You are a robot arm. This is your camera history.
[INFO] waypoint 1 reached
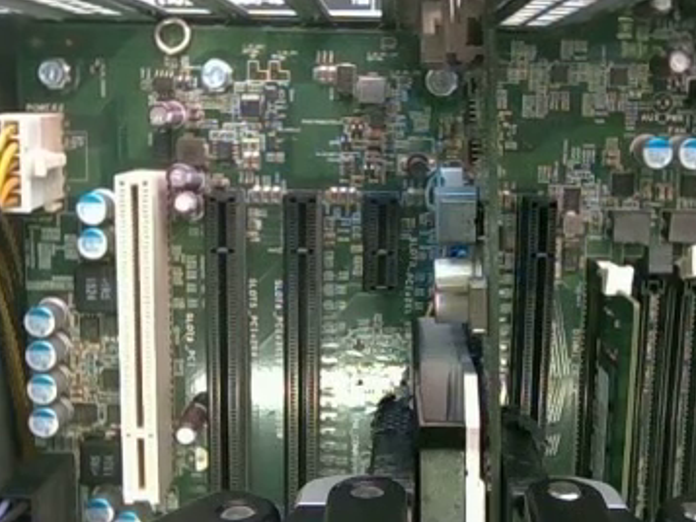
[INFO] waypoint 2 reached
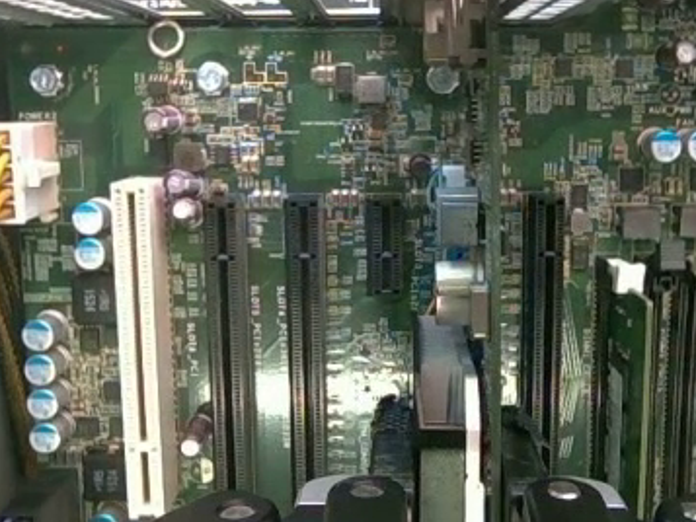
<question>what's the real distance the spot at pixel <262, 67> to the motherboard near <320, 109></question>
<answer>18 millimeters</answer>
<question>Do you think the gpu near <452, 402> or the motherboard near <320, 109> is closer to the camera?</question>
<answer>the gpu</answer>
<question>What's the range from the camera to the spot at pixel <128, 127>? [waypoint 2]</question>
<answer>198 millimeters</answer>
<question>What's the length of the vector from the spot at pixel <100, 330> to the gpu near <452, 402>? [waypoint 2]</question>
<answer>113 millimeters</answer>
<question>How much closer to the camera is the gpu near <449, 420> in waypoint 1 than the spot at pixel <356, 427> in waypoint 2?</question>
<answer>77 millimeters</answer>
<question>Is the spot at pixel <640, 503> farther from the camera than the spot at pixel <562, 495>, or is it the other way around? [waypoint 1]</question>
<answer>the spot at pixel <640, 503></answer>
